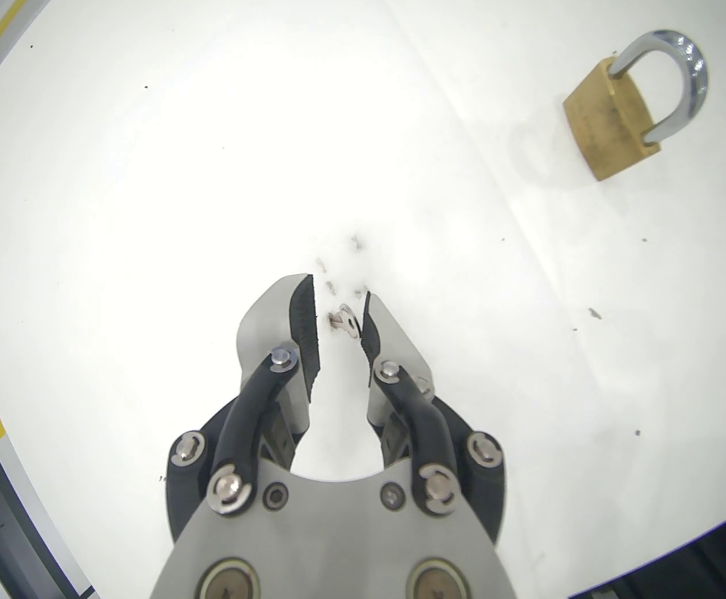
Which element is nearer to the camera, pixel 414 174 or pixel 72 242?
pixel 414 174

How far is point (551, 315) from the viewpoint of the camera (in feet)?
0.48

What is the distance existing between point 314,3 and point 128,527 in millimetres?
391

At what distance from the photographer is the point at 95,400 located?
18.5 cm

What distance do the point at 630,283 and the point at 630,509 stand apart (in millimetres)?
130

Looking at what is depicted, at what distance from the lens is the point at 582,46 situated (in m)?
0.14

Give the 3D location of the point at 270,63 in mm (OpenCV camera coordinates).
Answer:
(-56, -144, 159)

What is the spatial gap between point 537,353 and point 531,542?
117 millimetres

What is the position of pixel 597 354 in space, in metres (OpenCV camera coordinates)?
(0.122, 0.028, 0.145)

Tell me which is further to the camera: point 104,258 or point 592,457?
point 104,258

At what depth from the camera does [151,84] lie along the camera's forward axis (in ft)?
0.55

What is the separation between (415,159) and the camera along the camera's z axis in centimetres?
15.1

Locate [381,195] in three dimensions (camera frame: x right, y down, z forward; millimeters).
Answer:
(10, -58, 154)

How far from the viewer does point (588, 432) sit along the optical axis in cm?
14.7

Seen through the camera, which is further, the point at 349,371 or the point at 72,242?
the point at 72,242

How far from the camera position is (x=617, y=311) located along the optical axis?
0.14 metres

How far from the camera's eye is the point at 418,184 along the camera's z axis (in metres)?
0.15

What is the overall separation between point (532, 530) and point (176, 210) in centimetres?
29.5

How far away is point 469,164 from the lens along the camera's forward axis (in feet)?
0.48

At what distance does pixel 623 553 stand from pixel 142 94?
1.403 feet
